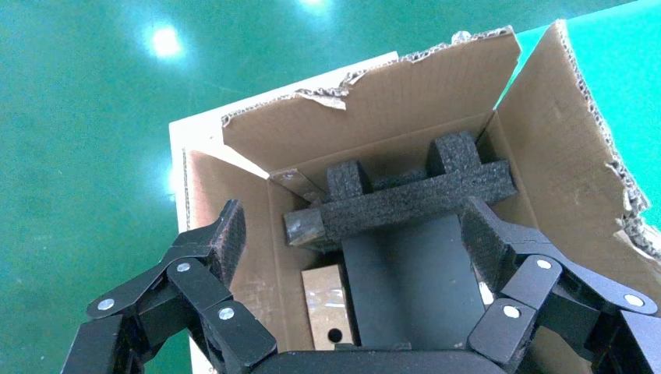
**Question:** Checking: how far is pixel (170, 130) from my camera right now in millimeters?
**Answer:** Roughly 496 mm.

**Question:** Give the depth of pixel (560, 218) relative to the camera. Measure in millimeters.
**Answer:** Roughly 267 mm.

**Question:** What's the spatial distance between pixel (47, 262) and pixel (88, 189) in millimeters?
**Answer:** Roughly 129 mm.

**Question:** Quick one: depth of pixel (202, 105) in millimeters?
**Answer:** Roughly 496 mm.

